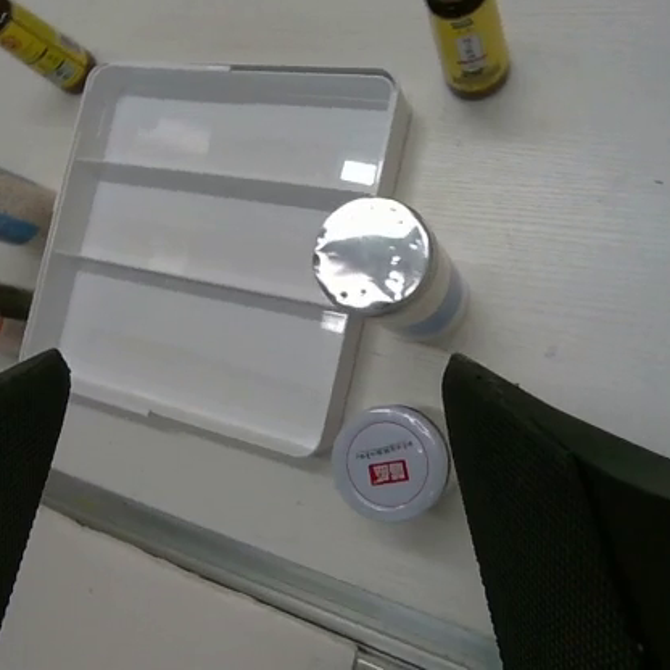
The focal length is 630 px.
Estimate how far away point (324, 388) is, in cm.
45.2
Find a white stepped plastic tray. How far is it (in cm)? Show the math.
Location: (186, 311)
Edges: (174, 419), (253, 68)
Size in pixels = sqrt((253 - 174)^2 + (419 - 68)^2) = 360 px
Physical size ≈ 27.4 cm
Distance from the camera = focal length * physical size / size in pixels = 630 * 27.4 / 360 = 48.0 cm
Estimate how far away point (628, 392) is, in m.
0.378
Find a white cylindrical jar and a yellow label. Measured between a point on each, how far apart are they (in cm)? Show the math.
White cylindrical jar: pixel (382, 266), depth ≈ 29.8 cm
Yellow label: pixel (471, 42), depth ≈ 37.8 cm
Gap in the image plane ≈ 15.4 cm
Depth gap = 37.8 - 29.8 = 8.0 cm
Distance = sqrt(gap in the image plane^2 + depth gap^2) = sqrt(15.4^2 + 8.0^2) = 17.4 cm
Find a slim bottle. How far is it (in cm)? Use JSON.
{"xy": [10, 24], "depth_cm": 50.2}
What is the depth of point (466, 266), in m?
0.429
